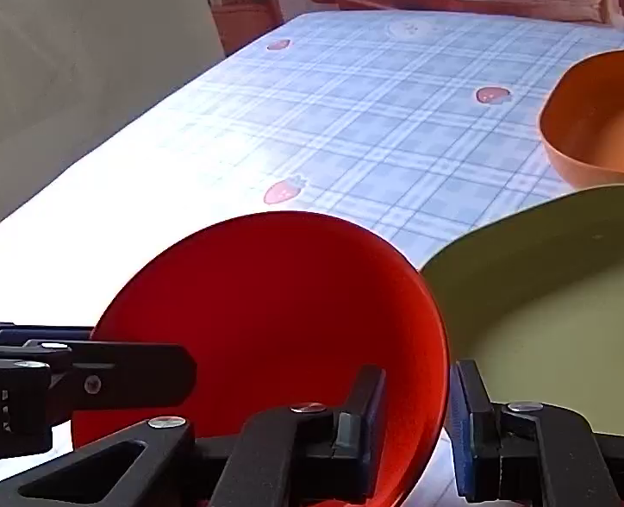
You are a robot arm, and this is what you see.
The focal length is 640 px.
Quick one: depth of the surface at <343, 460> in inches?
3.7

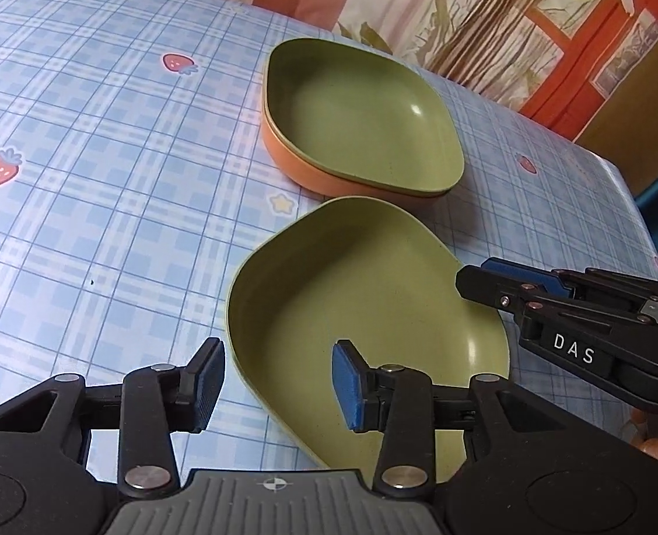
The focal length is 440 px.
Quick one: depth of the surface at <359, 223> in inches?
9.0

